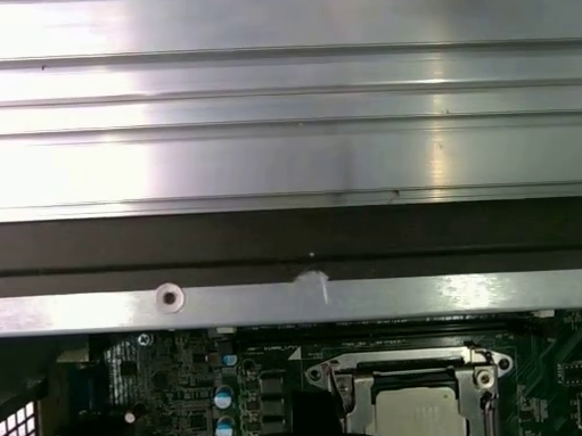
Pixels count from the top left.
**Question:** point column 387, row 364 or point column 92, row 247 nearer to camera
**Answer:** point column 92, row 247

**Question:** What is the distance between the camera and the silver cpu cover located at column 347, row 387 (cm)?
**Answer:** 21.4

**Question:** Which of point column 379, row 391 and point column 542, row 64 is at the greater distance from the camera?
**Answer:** point column 542, row 64

